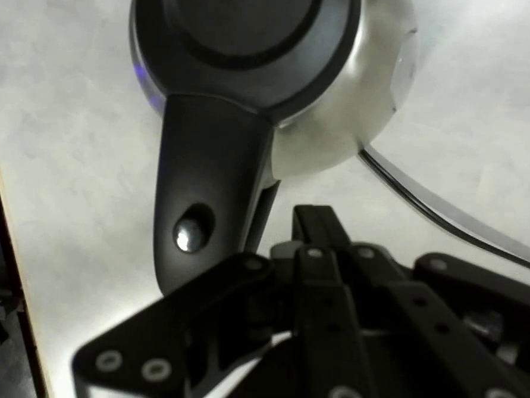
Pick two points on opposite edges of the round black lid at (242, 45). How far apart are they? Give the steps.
Real span ≈ 7.9 cm
Edges: (137, 45), (352, 45)
Span in the image = 352 - 137 = 215 px
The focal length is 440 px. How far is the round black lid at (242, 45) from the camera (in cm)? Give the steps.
Depth = focal length * real span / span in the image = 440 * 7.9 / 215 = 16.2 cm
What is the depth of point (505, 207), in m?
0.36
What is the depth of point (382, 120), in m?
0.21
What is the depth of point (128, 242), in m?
0.44
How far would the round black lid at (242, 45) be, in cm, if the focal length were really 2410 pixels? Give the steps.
Depth = focal length * real span / span in the image = 2410 * 7.9 / 215 = 88.6 cm
